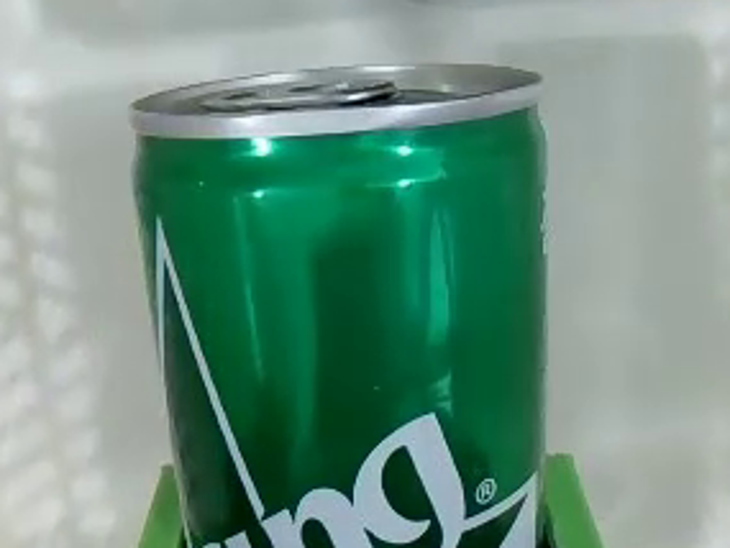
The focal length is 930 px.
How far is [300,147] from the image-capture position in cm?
9.3

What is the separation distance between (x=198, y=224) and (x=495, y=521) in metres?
0.050

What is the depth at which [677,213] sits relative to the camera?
22.3cm

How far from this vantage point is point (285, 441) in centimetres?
10.1

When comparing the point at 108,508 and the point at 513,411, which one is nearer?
the point at 513,411

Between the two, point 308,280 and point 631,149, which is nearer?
point 308,280

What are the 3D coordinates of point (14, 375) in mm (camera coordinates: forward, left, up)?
(227, 90, -26)

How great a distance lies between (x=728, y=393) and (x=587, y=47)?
0.325ft

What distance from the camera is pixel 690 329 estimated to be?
0.230 m

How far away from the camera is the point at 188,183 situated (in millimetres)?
97

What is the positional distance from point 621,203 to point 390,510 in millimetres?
140

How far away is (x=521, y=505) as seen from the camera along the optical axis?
0.113m

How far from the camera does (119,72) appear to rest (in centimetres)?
21.1

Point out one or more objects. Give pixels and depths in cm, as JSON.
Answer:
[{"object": "green can", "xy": [339, 372], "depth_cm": 9.9}]

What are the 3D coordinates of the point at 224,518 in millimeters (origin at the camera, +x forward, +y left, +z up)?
(108, 17, -29)

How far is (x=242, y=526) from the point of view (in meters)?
0.107

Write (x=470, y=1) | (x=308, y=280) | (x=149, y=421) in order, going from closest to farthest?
(x=308, y=280)
(x=470, y=1)
(x=149, y=421)
